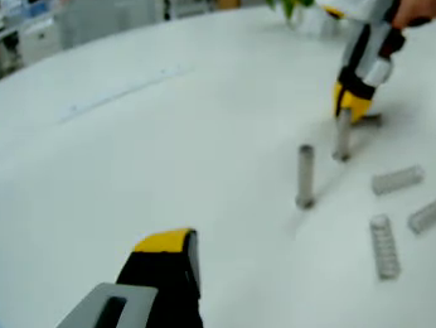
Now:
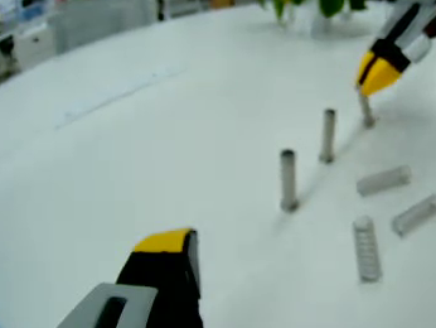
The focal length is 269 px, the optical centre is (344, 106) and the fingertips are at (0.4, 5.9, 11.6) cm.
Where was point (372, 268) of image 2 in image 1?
[390, 265]
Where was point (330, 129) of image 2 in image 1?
[345, 127]
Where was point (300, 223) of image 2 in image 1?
[315, 221]
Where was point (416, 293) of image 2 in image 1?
[433, 290]
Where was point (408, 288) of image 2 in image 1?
[426, 285]
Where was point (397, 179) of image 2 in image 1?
[411, 178]
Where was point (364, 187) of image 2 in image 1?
[379, 185]
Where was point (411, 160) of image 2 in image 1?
[424, 160]
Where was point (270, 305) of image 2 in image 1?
[284, 304]
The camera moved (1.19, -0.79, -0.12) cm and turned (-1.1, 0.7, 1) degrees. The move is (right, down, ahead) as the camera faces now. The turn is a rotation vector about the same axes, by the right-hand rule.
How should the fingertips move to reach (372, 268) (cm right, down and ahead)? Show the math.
In image 1: (390, 265)
Lens distortion: too large to triangulate
Depth: about 16.9 cm
Right of the camera: about 2.0 cm
Down from the camera: about 11.8 cm
Offset = (right, down, depth) - fingertips = (2.0, 11.8, 16.9) - (0.4, 5.9, 11.6) = (1.6, 5.9, 5.3) cm
Is that point where the fingertips would close? no
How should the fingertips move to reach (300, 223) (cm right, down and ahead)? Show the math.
In image 1: (315, 221)
Lens distortion: too large to triangulate
Depth: about 20.0 cm
Right of the camera: about -3.6 cm
Down from the camera: about 9.5 cm
Offset = (right, down, depth) - fingertips = (-3.6, 9.5, 20.0) - (0.4, 5.9, 11.6) = (-4.0, 3.6, 8.4) cm
Is that point where the fingertips would close? no
